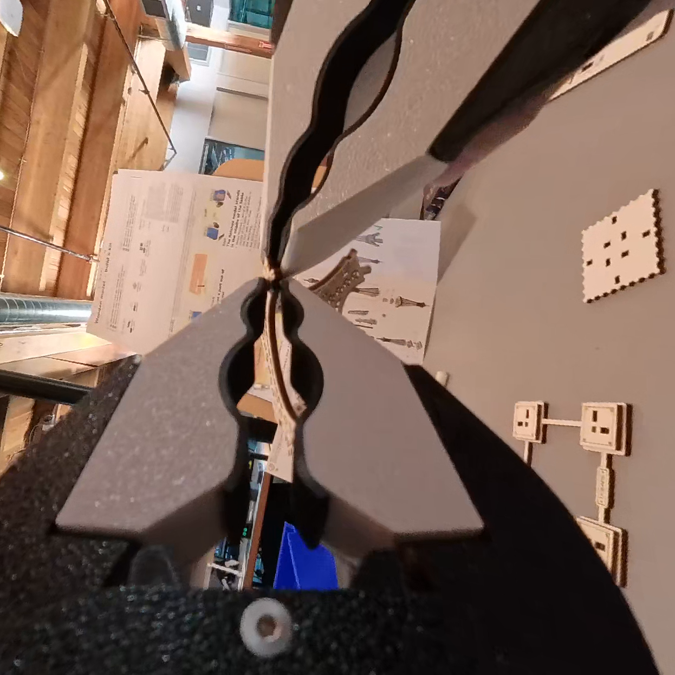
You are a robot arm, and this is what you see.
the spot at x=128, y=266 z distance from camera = 66.9 centimetres
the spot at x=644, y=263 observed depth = 24.4 centimetres
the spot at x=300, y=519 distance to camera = 7.9 centimetres
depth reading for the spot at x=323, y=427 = 8.2 centimetres
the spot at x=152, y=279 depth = 64.5 centimetres
